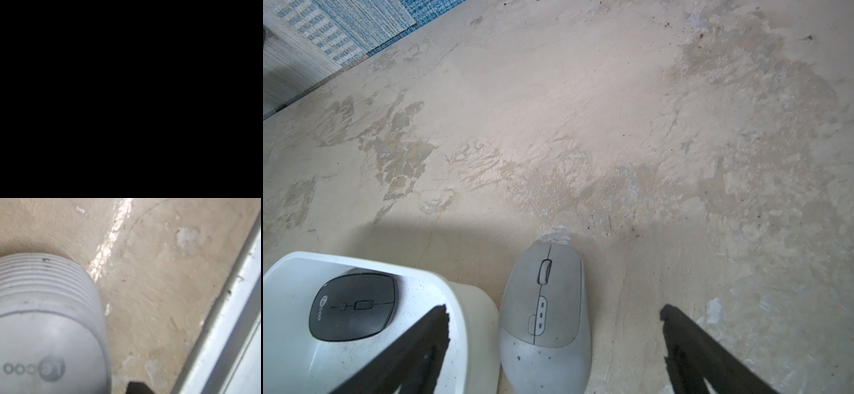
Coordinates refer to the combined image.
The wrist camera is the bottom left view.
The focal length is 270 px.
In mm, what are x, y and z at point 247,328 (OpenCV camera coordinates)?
(47, 11, 147)

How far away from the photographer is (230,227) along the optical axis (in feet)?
0.438

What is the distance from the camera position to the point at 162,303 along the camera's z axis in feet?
0.430

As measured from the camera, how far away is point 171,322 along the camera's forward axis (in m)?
0.135

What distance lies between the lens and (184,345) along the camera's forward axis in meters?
0.140

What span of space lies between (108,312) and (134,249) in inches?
1.09

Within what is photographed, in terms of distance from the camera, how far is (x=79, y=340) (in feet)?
0.281

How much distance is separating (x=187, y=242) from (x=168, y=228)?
0.010 metres

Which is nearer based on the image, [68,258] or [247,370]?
[68,258]

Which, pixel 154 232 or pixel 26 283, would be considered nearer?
pixel 26 283

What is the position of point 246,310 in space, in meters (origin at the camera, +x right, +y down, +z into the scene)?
(0.046, 0.004, 0.145)

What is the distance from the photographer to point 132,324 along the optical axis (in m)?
0.129

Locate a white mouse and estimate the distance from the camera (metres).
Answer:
(32, 375), 0.081 metres

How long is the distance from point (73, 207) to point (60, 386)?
0.062 m

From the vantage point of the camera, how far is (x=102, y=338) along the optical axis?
91mm

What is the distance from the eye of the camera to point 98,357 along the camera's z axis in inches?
3.56

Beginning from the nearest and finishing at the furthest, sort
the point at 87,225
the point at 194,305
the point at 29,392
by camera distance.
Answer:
the point at 29,392 → the point at 87,225 → the point at 194,305

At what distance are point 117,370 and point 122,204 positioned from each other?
0.068 metres
